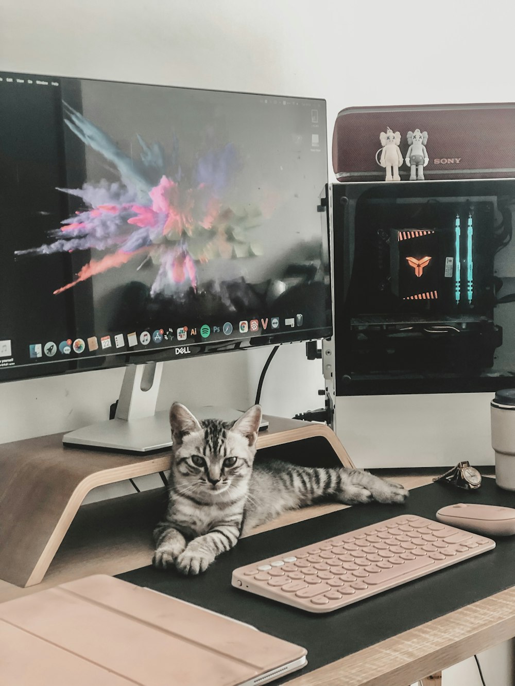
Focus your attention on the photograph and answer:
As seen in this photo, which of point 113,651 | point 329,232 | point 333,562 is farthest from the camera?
point 329,232

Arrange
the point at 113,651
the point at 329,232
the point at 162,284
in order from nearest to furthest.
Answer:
the point at 113,651 < the point at 162,284 < the point at 329,232

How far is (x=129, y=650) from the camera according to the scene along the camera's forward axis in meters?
0.61

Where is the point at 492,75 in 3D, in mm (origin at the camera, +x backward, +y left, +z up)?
(-1726, -539, 616)

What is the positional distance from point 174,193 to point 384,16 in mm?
865

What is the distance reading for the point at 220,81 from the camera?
1.36 meters

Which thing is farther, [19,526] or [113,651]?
[19,526]

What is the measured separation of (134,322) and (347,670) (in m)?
0.55

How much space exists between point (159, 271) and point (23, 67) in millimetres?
379

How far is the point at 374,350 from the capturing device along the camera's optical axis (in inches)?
47.7

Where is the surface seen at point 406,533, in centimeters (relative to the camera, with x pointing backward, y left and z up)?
(-89, -18, -23)

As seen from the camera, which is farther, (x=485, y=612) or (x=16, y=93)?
(x=16, y=93)

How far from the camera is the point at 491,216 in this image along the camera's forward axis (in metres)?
1.22

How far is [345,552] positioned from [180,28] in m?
0.93

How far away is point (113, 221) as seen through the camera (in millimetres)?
974

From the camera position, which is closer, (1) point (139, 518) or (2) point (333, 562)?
(2) point (333, 562)

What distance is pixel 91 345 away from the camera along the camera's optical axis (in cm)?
96

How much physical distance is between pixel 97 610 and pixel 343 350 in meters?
0.64

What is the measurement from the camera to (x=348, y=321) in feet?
4.00

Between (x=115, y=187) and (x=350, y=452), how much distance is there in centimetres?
56

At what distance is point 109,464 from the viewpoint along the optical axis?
90 cm

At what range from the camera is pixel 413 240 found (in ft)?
4.00

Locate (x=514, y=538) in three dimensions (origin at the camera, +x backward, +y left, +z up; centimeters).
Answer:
(-90, -31, -24)
